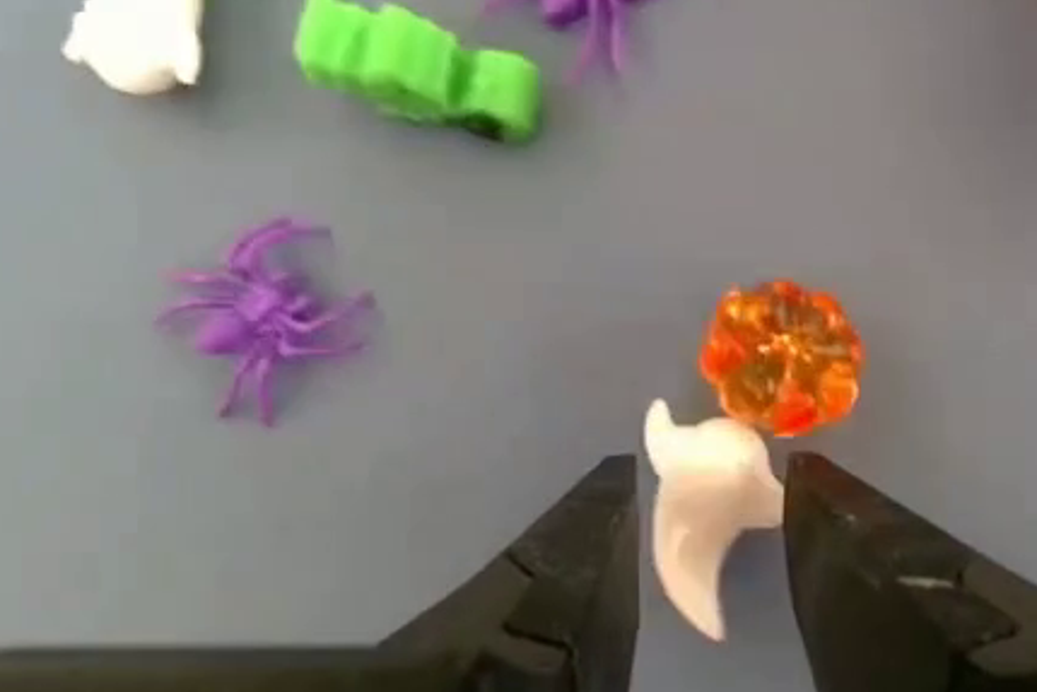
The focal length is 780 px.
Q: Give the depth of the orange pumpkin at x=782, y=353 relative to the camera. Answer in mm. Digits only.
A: 111
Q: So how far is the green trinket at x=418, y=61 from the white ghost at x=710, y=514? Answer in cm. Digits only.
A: 7.8
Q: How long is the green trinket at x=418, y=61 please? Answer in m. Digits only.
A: 0.036
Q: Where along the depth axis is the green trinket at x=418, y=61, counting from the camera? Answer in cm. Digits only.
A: 11.0
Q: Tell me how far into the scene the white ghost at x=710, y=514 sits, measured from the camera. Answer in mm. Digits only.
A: 118
